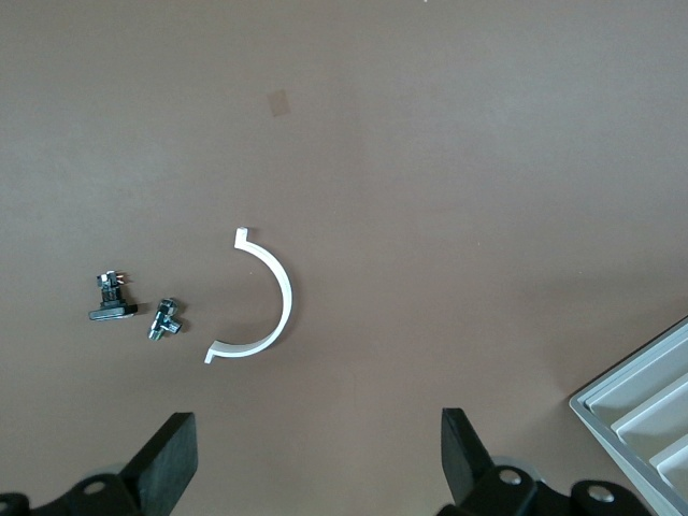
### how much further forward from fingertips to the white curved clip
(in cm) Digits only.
40.8

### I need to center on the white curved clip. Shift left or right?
left

